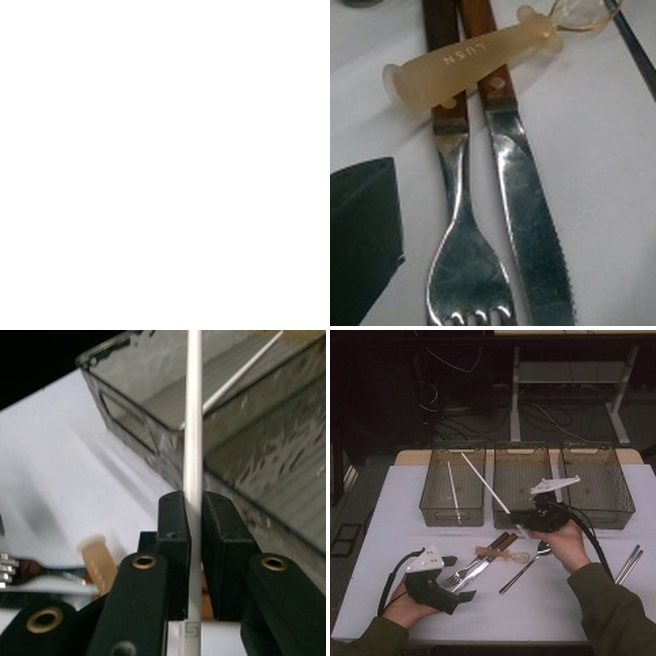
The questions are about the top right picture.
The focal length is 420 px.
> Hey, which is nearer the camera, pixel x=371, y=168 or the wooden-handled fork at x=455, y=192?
pixel x=371, y=168
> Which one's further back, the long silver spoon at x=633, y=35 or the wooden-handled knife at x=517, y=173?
the long silver spoon
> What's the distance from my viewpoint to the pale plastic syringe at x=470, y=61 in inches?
~6.3 inches
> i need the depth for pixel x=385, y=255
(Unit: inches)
~3.3 inches
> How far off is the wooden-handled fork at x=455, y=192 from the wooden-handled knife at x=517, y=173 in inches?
~0.9 inches
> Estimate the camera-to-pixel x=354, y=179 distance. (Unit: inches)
~3.1 inches
